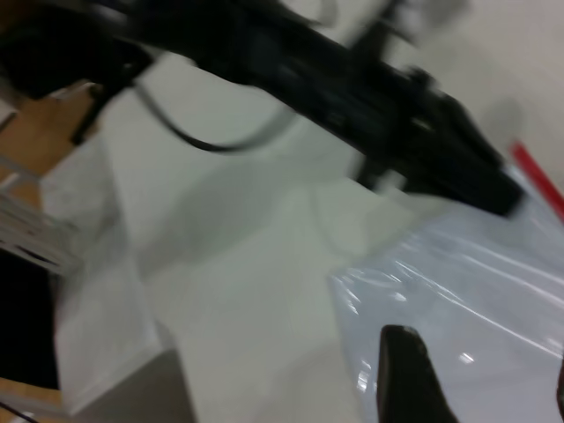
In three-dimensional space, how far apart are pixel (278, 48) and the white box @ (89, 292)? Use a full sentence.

The estimated distance from the white box @ (89, 292) to pixel (278, 48) is 83.4 cm.

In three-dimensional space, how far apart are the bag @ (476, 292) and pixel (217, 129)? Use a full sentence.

The estimated distance from pixel (217, 129) to the bag @ (476, 292) is 38.1 cm.

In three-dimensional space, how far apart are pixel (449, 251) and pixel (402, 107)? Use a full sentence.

The estimated distance from pixel (402, 107) to pixel (449, 251) is 15.3 cm.

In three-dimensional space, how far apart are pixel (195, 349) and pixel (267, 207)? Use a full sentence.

The estimated distance from pixel (267, 207) to pixel (195, 349) is 16.4 cm.

